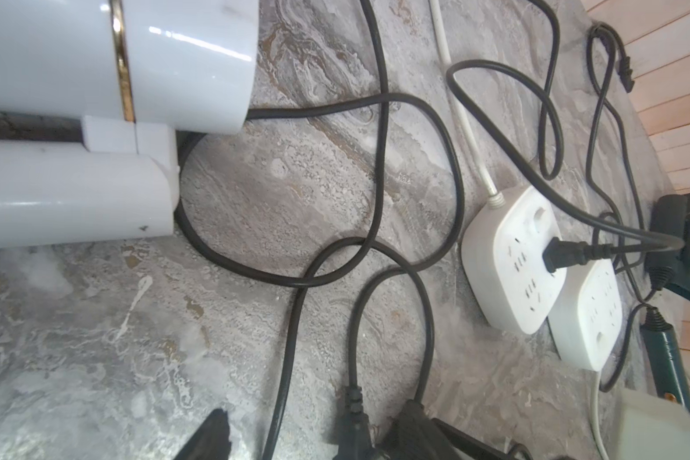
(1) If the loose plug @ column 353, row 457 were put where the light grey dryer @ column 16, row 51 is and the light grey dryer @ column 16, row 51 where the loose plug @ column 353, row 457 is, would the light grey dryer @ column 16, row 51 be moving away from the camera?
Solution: Yes
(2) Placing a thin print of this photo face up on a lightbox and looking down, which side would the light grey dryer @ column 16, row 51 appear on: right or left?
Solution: Left
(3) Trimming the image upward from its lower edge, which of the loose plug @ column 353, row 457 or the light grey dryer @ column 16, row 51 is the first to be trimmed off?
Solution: The loose plug
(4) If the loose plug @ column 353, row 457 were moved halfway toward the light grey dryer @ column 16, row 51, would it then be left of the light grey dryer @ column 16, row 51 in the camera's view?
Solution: No
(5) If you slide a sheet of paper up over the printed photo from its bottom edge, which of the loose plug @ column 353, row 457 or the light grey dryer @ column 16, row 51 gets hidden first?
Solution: The loose plug
